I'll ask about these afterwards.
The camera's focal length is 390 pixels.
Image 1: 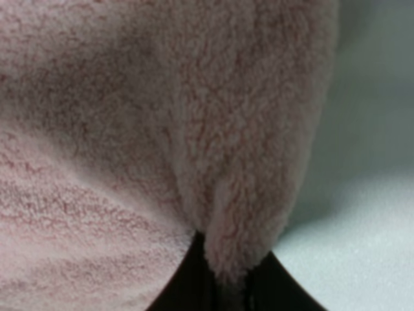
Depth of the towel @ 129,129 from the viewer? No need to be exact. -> 4 inches
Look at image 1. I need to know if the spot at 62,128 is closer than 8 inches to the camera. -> yep
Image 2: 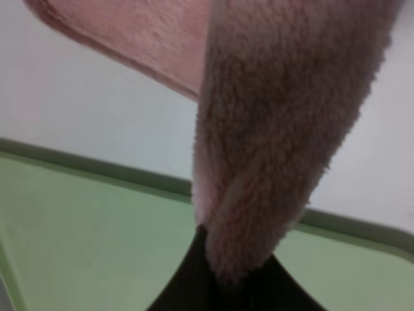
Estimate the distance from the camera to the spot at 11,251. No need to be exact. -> 16 inches
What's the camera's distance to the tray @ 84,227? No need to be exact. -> 13 inches
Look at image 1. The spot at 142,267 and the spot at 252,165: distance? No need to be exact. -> 2 inches
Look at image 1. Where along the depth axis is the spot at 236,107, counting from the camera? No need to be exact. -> 4 inches
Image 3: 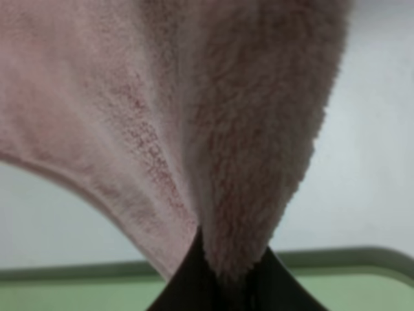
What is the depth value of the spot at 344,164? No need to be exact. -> 8 inches
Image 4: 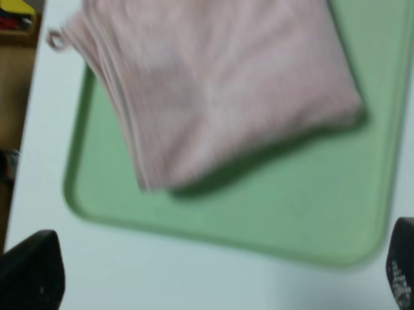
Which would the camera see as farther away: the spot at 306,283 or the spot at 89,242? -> the spot at 89,242
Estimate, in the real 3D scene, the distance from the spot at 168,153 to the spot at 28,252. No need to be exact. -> 9 inches
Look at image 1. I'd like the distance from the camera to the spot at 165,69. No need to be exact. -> 4 inches
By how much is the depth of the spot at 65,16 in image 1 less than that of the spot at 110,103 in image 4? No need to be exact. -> 11 inches
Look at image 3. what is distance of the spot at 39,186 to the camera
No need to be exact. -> 11 inches
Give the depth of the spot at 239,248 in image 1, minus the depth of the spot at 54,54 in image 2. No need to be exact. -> -6 inches
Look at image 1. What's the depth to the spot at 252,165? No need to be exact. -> 4 inches
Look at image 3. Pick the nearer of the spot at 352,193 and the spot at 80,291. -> the spot at 352,193
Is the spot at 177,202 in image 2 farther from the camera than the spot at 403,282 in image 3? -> yep
